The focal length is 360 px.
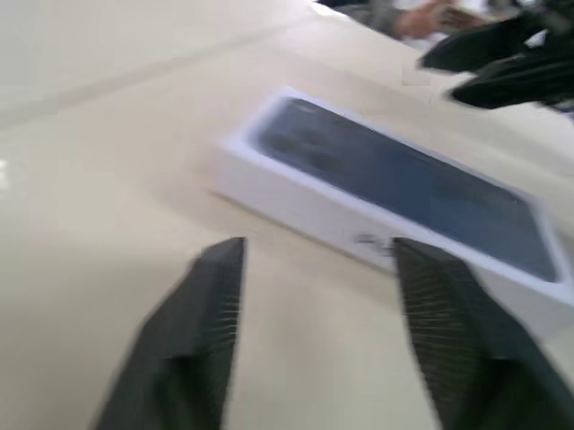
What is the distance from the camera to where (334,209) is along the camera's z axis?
5.92 inches

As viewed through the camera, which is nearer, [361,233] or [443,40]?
[361,233]

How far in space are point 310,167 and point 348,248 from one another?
4.1 centimetres

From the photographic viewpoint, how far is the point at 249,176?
15.6 centimetres

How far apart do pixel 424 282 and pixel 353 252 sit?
8.1 cm

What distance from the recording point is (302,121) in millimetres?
182

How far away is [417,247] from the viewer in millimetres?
90

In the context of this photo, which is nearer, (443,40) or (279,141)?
(279,141)

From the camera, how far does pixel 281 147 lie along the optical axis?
0.518 feet

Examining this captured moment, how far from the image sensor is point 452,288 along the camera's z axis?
0.231 feet

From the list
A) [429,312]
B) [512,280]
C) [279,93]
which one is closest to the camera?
[429,312]

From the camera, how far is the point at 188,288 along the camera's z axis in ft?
0.233

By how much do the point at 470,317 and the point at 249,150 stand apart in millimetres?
110

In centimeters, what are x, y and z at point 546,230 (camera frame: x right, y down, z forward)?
(13.6, 0.7, 18.2)

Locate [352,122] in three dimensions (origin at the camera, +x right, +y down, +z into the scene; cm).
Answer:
(3.9, -5.5, 20.5)

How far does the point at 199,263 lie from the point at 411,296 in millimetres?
53

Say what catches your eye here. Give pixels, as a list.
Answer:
- lid [404,184]

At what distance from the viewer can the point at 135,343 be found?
0.064m
